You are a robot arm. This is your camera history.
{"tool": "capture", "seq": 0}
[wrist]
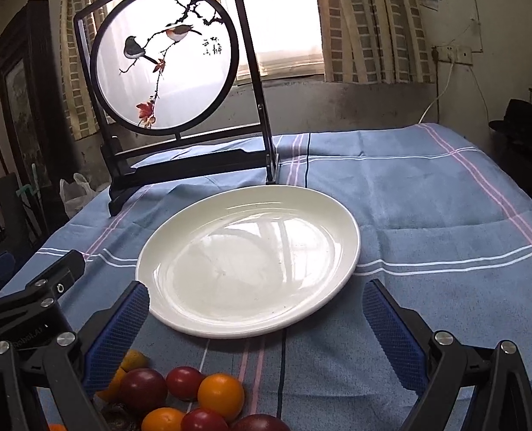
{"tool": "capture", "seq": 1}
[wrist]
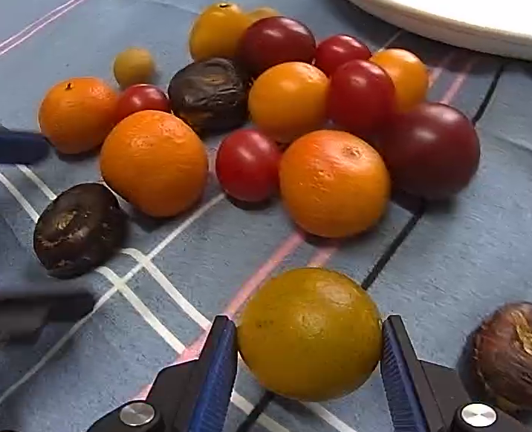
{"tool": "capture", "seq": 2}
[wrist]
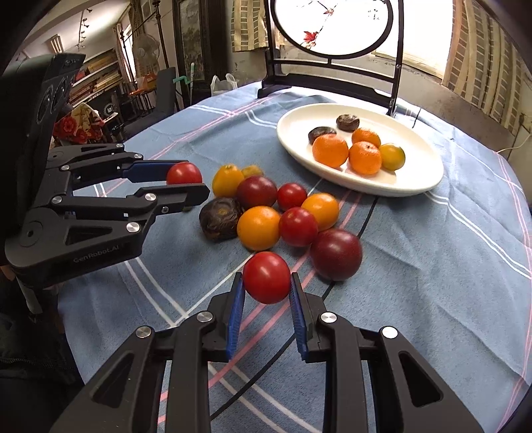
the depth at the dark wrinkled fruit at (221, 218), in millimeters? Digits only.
182
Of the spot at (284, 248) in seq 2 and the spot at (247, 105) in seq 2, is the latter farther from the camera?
yes
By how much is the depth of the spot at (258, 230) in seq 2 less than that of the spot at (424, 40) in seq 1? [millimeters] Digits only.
94
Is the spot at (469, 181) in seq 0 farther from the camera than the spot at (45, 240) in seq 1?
yes
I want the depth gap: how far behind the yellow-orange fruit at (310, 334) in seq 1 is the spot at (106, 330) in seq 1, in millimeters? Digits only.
56
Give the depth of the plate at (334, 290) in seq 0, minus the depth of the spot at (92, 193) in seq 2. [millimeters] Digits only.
-65
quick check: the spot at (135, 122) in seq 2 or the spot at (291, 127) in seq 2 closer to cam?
spot at (291, 127) in seq 2
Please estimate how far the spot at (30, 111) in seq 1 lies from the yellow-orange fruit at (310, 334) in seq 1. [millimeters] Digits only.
240
